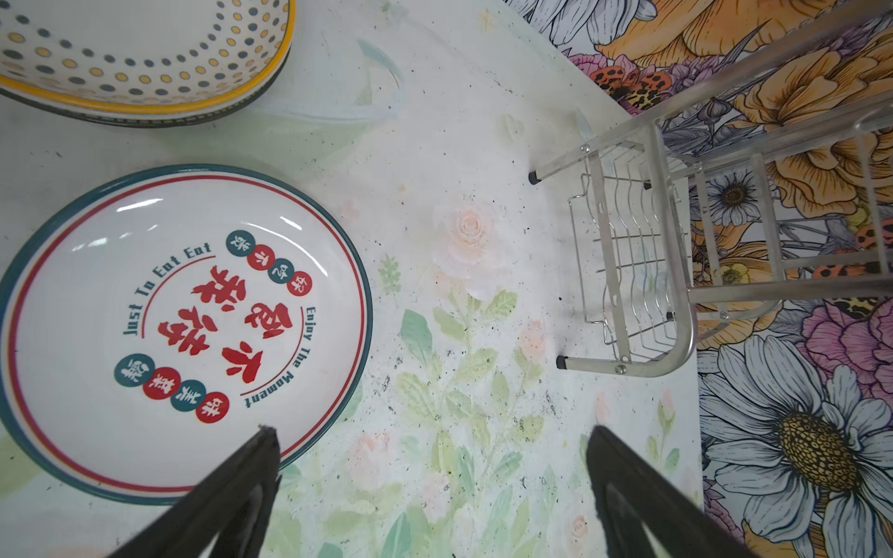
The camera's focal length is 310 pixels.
Measure the sideways offset of the red-character plate at x=187, y=305 from the jaws.
[A] right 16.1 centimeters [B] left 16.1 centimeters
B
Is the yellow-rimmed dotted plate at x=131, y=63 on the gripper's right or left side?
[A] left [B] right
A
After going 9 centimeters forward, am I still short of the red-character plate at x=187, y=305?
[A] No [B] Yes
B
What is the remaining forward travel for the fingers to reach the yellow-rimmed dotted plate at x=131, y=63?
[A] 32.0 centimeters [B] 16.5 centimeters
B
